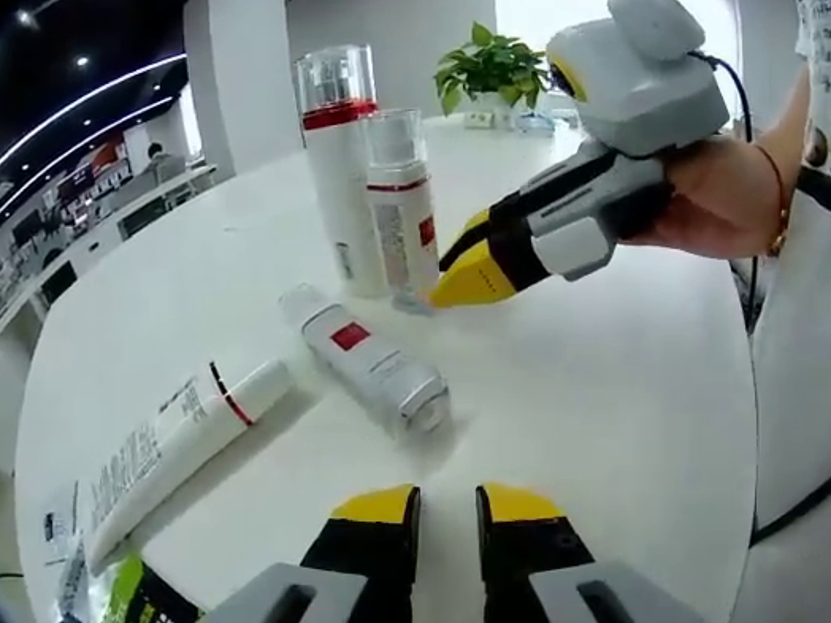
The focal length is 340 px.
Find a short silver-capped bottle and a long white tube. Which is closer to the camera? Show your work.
Short silver-capped bottle: at (363, 357), depth ≈ 14.3 cm
Long white tube: at (181, 439), depth ≈ 11.6 cm
Comparison: 11.6 < 14.3
Closer: long white tube
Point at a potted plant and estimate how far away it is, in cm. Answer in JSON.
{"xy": [490, 70], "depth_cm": 77.5}
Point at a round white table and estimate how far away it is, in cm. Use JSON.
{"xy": [617, 393], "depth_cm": 15.1}
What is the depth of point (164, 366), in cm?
19.0
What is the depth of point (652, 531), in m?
0.096
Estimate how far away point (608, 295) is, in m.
0.211
